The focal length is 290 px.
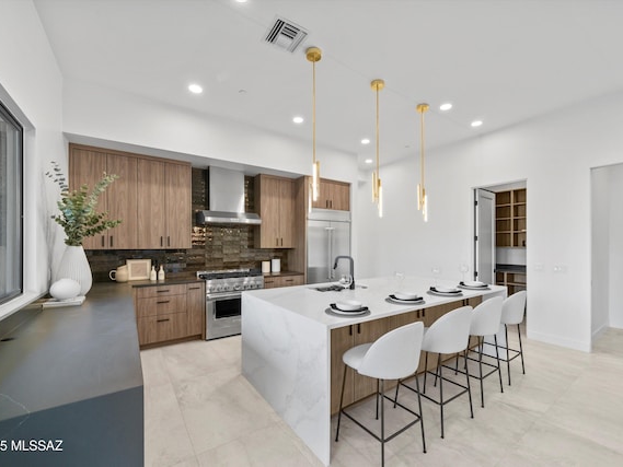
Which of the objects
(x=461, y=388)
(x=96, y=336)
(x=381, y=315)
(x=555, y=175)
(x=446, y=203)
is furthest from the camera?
(x=446, y=203)

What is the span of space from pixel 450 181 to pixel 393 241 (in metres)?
1.58

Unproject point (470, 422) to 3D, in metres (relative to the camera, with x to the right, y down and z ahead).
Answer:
(1.16, 1.38, 2.12)

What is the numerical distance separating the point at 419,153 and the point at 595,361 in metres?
3.82

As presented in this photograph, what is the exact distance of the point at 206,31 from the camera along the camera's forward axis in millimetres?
2348

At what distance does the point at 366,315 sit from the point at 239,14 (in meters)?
2.33

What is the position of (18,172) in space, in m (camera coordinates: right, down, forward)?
(-1.96, -0.41, 2.02)

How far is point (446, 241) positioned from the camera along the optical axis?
4.90m

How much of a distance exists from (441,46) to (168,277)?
4.05 metres

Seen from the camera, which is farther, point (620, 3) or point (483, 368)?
point (483, 368)

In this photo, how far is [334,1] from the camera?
2.02 m

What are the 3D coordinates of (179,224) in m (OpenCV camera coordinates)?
(-1.76, -0.12, 3.99)

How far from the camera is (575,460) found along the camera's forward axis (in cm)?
175

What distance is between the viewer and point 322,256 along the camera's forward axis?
4.80 metres

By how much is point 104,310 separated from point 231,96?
8.31 ft

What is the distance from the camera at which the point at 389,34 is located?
2347 mm

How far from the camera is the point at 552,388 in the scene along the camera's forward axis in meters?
2.60

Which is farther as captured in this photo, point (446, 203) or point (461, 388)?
point (446, 203)

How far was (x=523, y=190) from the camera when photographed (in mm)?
5404

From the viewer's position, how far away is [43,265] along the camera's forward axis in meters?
2.29

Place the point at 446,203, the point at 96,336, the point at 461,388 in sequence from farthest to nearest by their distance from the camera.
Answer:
the point at 446,203
the point at 461,388
the point at 96,336

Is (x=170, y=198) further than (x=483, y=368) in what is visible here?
Yes

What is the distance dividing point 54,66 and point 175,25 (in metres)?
1.32
